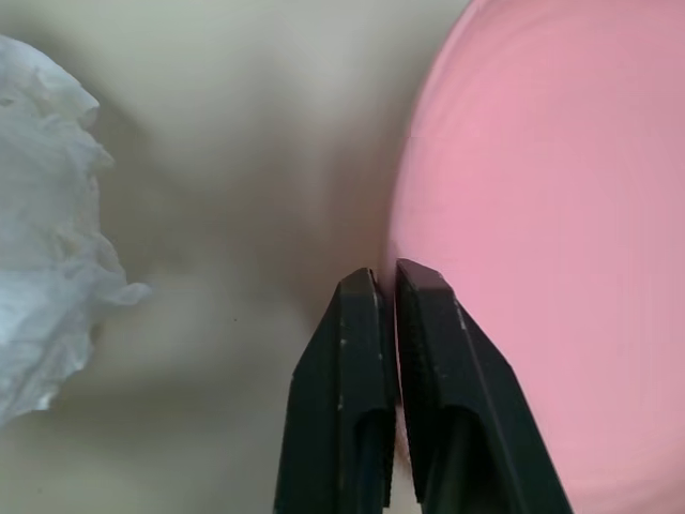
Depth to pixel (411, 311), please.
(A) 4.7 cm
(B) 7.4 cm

B

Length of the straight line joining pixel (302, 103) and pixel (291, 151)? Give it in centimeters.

1.7 cm

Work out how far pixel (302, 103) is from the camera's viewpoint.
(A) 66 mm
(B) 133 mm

B

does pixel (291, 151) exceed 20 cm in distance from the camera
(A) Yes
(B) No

B

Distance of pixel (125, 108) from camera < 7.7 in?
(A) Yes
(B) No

A

